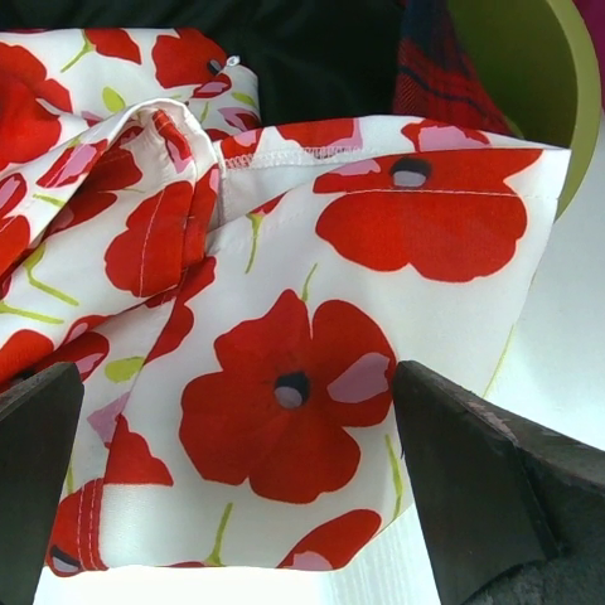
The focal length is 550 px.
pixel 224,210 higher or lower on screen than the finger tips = Higher
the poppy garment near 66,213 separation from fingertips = 104 millimetres
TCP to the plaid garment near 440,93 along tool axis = 85 millimetres
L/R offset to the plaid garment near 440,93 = Right: 67 millimetres
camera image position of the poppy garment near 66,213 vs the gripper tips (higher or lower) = Higher
